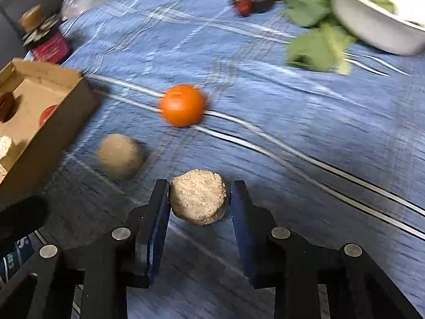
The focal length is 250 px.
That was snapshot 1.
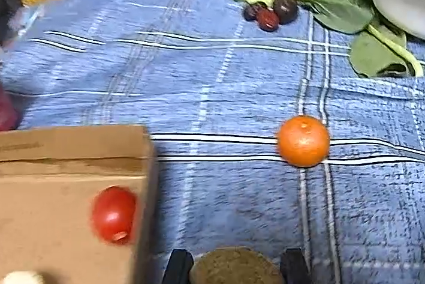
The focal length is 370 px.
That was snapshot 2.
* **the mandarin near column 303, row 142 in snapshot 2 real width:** 3.2 centimetres
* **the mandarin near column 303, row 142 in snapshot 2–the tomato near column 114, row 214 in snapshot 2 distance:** 11.3 centimetres
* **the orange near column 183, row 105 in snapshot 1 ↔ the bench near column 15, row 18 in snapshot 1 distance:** 109.7 centimetres
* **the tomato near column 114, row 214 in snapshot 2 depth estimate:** 17.9 centimetres
